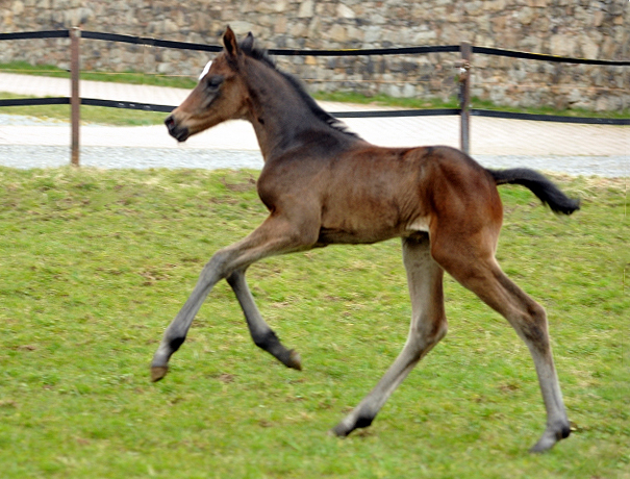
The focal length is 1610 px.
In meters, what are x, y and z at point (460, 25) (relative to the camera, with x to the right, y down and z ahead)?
(2.90, -4.25, 32.06)

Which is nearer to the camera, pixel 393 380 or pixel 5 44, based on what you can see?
pixel 393 380

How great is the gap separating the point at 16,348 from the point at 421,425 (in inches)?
121

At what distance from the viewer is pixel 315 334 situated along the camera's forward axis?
11.9 meters

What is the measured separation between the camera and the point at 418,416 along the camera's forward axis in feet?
30.2

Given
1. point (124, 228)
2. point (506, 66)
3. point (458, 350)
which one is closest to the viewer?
point (458, 350)

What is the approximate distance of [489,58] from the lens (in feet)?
103

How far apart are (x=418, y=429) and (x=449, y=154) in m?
1.51

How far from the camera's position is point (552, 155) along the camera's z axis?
23656 mm

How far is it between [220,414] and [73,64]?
391 inches

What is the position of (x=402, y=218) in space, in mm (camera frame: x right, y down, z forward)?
(472, -115, 8703)

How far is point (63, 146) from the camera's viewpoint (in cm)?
2130

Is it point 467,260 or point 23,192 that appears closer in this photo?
point 467,260

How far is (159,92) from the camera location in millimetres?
31656

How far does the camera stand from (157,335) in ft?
37.3

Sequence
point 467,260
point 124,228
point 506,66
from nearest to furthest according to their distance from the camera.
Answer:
1. point 467,260
2. point 124,228
3. point 506,66

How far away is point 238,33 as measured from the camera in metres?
33.7

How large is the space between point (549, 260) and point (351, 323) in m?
3.42

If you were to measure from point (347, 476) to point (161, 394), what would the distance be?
2.34 metres

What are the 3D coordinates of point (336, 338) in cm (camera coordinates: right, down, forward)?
(16, 73, 1177)

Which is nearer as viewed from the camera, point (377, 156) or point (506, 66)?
point (377, 156)

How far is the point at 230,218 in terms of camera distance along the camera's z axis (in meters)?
16.4

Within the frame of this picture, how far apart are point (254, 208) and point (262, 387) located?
7.09 meters
